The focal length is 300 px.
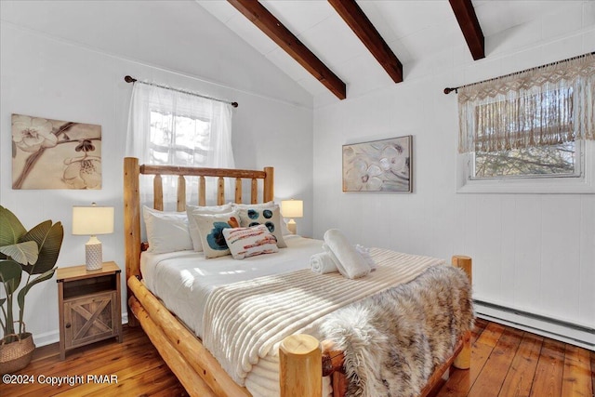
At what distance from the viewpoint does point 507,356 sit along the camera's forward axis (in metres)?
2.05

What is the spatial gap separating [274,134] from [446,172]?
2004 millimetres

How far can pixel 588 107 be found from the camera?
84.4 inches

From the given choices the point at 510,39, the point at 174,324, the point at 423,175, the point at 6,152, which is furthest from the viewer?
the point at 423,175

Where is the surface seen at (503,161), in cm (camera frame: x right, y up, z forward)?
(179, 32, 259)

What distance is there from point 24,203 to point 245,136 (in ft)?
6.67

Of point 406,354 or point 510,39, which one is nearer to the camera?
point 406,354

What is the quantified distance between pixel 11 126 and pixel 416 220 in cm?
350

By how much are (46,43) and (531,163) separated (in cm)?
393

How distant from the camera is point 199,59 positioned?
9.98ft

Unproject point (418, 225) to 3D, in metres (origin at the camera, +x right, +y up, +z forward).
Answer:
(1.26, -0.28, 3.10)

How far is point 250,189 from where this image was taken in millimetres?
3451

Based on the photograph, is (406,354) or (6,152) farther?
(6,152)

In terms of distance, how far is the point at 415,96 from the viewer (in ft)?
10.2

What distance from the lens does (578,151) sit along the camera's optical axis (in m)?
2.22

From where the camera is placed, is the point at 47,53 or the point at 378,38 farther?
the point at 378,38

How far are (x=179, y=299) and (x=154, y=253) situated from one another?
76 cm

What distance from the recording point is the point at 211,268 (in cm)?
188

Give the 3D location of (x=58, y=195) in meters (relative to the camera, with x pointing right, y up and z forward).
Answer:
(-1.85, 0.02, 2.30)

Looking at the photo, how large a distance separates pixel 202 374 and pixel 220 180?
195cm

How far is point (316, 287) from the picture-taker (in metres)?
1.47

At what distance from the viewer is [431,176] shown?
2998 mm

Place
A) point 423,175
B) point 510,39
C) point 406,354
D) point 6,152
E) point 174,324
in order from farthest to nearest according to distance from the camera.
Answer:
1. point 423,175
2. point 510,39
3. point 6,152
4. point 174,324
5. point 406,354
